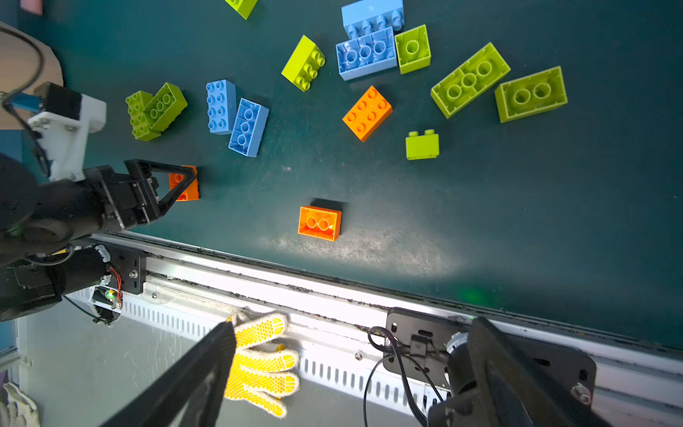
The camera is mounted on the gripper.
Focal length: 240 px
**On a slide of this picture viewed from its printed side, which way from the small green brick near (530,95) is the orange lego near (371,110), right or left?**
left

**If this photo were rotated 90 degrees clockwise, would the orange lego near (371,110) be above or below the small green brick near (530,95)?**
above

